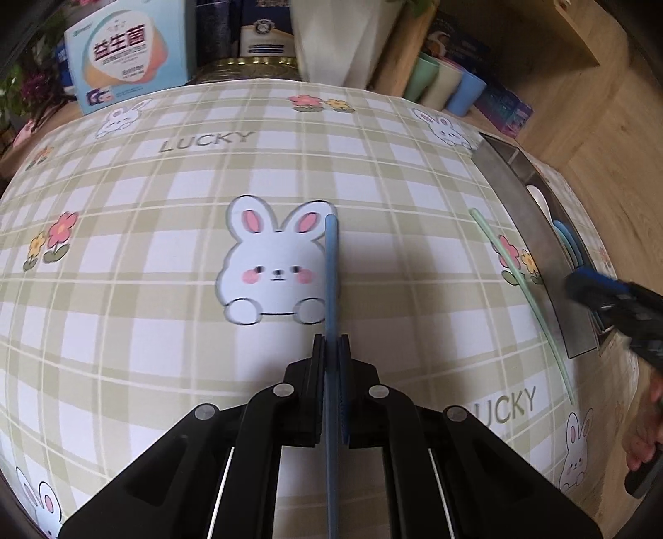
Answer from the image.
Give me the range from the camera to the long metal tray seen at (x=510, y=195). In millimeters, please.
Looks like 224 millimeters.
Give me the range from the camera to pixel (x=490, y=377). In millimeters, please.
Looks like 139 millimeters.
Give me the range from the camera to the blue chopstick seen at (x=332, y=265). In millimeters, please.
Looks like 154 millimeters.
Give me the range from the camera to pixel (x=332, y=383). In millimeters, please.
Looks like 118 millimeters.
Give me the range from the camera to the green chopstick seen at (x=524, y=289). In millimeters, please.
Looks like 182 millimeters.
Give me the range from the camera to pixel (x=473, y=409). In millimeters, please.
Looks like 127 millimeters.
